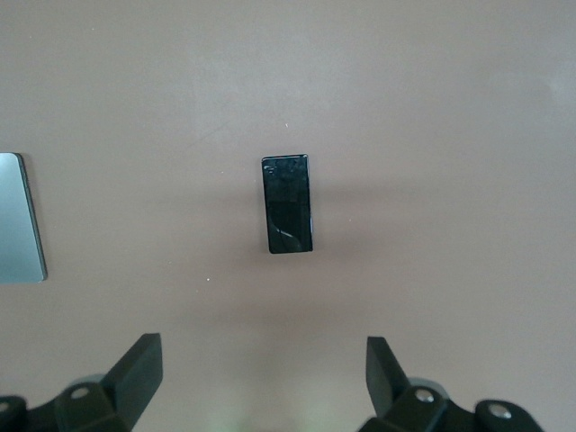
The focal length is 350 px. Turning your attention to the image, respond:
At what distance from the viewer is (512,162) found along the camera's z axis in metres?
0.552

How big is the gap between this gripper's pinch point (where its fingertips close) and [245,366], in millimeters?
513

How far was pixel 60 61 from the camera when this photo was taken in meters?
0.506

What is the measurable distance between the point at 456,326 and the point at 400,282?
13.8 centimetres

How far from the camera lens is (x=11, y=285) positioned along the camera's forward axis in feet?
1.915

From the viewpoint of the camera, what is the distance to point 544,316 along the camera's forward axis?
613 mm

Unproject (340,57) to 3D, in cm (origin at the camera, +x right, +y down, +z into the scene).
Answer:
(7.4, -23.7, 51.2)

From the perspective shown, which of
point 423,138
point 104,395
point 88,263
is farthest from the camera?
point 88,263

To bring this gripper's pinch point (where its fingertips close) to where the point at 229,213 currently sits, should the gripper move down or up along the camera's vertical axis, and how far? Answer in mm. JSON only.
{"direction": "up", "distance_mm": 66}

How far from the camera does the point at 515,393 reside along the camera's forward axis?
25.52 inches

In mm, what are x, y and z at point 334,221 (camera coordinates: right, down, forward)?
(72, 7, 570)

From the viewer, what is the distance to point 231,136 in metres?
0.536

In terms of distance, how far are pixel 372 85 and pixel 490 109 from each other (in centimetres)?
18.9

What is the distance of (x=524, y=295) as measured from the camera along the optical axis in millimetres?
604

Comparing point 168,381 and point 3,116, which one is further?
point 168,381

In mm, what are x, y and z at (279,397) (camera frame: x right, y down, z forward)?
(-20, 334, 643)

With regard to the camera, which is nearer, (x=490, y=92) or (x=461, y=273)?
(x=490, y=92)

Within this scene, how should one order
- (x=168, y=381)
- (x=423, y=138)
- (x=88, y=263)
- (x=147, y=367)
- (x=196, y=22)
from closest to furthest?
(x=147, y=367), (x=196, y=22), (x=423, y=138), (x=88, y=263), (x=168, y=381)

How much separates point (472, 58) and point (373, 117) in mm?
169

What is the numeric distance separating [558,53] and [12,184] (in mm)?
857

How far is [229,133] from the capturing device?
0.535m

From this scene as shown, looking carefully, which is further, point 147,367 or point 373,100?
point 373,100

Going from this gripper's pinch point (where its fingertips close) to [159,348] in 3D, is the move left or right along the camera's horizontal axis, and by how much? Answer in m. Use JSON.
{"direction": "left", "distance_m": 0.048}

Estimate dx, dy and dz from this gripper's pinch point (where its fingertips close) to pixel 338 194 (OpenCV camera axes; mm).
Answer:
(89, -96, 396)

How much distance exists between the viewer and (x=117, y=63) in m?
0.509

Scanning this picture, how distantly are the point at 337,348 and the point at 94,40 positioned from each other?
24.66 inches

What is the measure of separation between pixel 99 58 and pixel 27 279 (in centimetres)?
38.0
